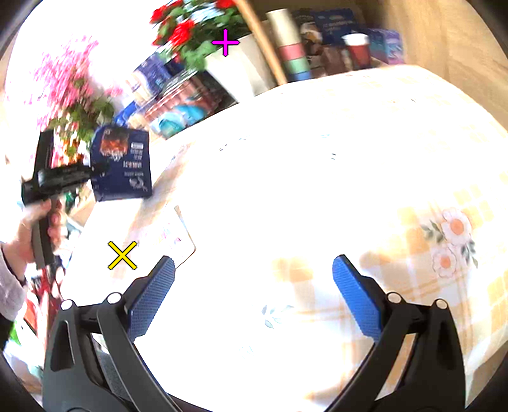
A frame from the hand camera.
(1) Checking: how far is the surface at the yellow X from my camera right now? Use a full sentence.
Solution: Looking through the camera, the surface at the yellow X is about 28.7 cm away.
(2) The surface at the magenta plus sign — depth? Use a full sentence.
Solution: In camera coordinates, the surface at the magenta plus sign has a depth of 34.4 cm.
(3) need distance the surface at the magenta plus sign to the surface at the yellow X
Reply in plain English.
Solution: Straight-line distance, the surface at the magenta plus sign to the surface at the yellow X: 51.3 cm.
